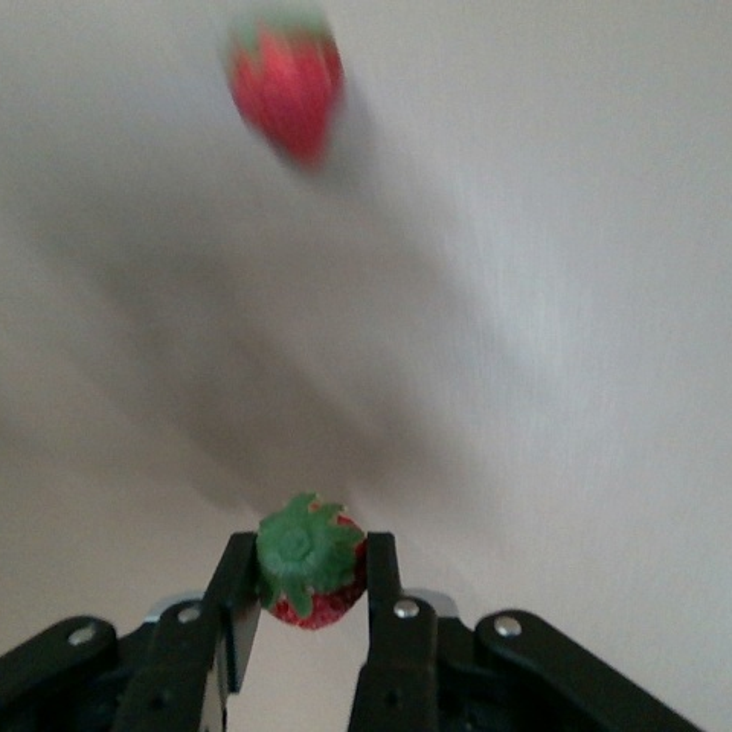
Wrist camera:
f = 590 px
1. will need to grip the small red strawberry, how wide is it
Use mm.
Around 25 mm
